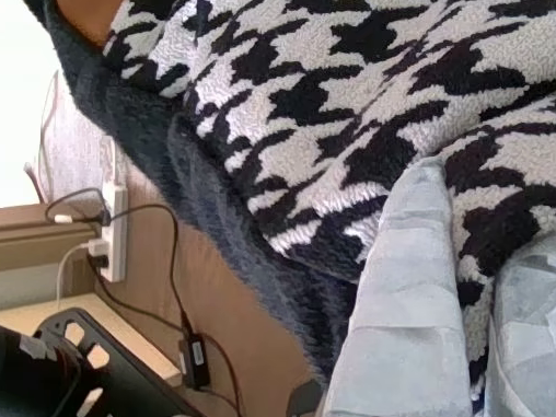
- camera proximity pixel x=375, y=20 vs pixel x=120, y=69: pixel x=375, y=20
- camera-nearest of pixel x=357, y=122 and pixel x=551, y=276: pixel x=551, y=276
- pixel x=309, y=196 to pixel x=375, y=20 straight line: 48 mm
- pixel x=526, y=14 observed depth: 115 mm
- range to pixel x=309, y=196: 130 mm
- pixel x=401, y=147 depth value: 114 mm
